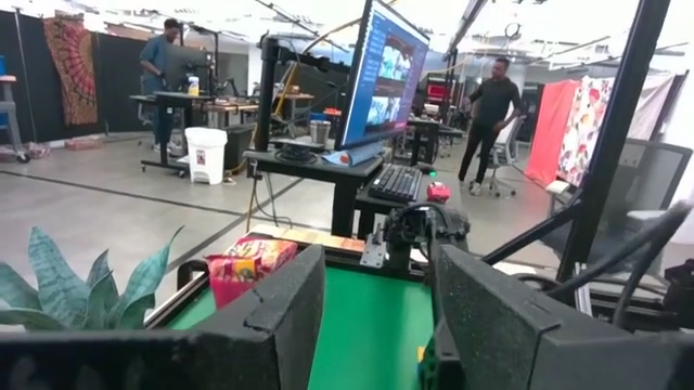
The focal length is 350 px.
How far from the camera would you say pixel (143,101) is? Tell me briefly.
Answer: Somewhere near 4.25m.
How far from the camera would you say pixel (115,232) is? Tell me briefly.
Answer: Somewhere near 2.78m.
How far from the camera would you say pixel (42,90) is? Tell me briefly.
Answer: Somewhere near 4.61m.
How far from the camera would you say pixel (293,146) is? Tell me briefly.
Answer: Somewhere near 1.30m.
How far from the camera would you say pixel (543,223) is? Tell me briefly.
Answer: Somewhere near 0.71m.
